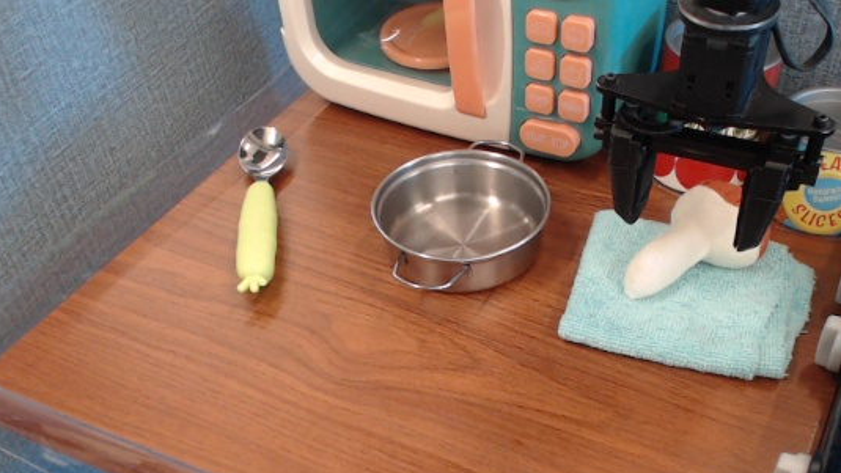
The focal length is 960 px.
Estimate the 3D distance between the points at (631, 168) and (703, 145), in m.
0.034
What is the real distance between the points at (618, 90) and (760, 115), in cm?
6.2
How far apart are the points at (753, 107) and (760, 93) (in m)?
0.011
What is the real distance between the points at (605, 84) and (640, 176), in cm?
4.6
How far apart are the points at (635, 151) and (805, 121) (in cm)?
7.2
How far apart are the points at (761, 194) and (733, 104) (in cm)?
4.3
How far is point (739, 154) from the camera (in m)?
0.417
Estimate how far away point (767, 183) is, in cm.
41.0
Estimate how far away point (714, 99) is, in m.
0.396
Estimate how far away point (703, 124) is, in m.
0.403
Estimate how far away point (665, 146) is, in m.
0.430
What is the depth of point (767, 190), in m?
0.413
